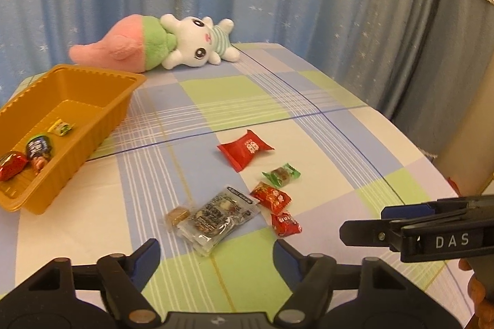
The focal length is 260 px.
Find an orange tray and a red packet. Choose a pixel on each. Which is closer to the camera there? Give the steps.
Orange tray: at (90, 98), depth ≈ 39.4 cm
Red packet: at (240, 152), depth ≈ 32.9 cm
Compare the depths: 32.9 < 39.4
Closer: red packet
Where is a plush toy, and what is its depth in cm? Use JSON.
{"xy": [139, 42], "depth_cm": 42.6}
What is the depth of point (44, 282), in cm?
7.2
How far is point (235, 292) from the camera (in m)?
0.222
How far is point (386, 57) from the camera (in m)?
0.965
